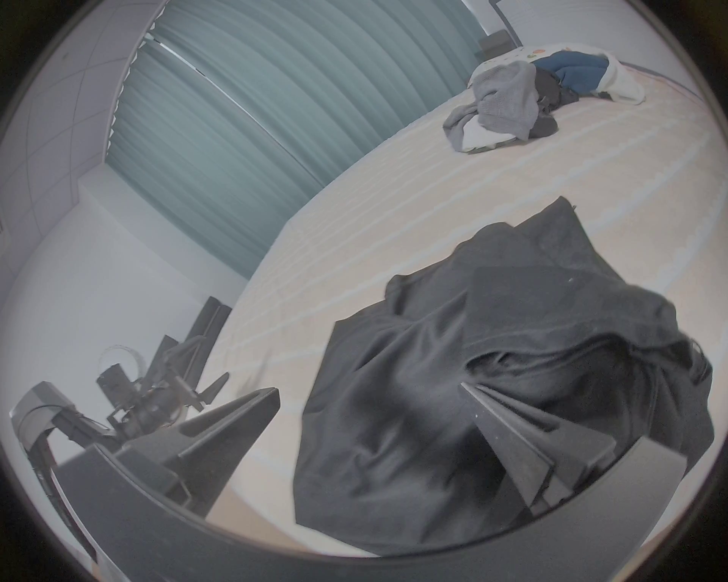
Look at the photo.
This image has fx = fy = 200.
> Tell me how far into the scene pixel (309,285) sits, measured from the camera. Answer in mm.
~394 mm
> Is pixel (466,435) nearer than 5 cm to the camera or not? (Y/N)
N
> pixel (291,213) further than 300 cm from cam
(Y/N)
N
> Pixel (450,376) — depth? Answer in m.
~0.112 m
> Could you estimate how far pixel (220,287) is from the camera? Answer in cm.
~204.4 cm
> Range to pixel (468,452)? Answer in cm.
~8.2 cm
